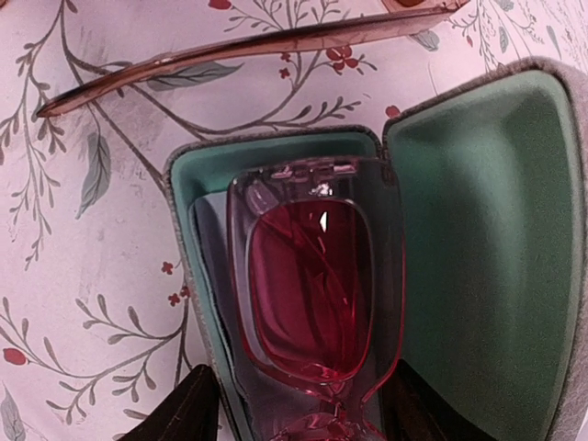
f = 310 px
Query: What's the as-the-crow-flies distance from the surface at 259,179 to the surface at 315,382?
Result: Estimated: 61 millimetres.
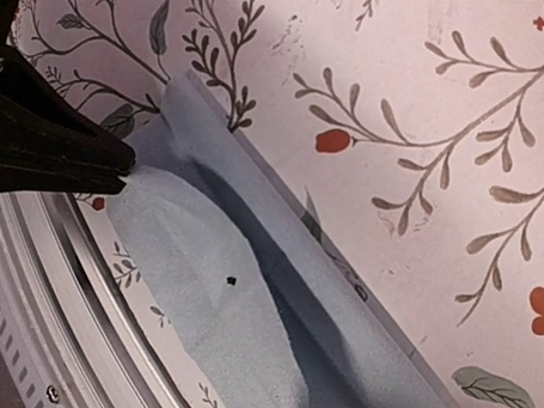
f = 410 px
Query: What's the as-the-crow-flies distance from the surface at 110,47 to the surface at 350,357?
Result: Estimated: 159 millimetres.
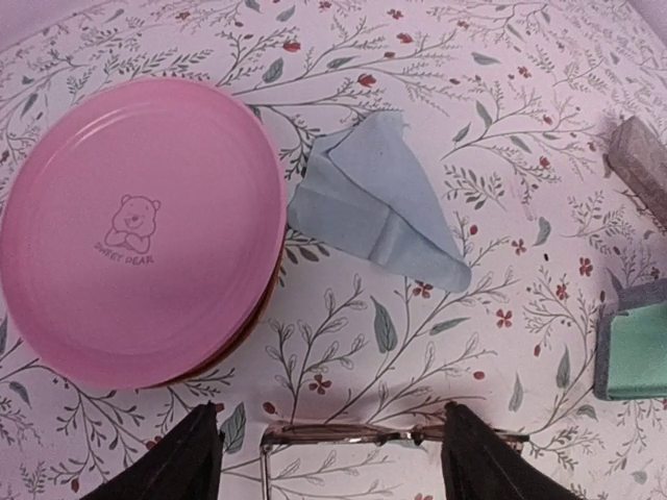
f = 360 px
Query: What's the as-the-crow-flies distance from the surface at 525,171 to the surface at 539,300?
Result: Estimated: 104 millimetres.
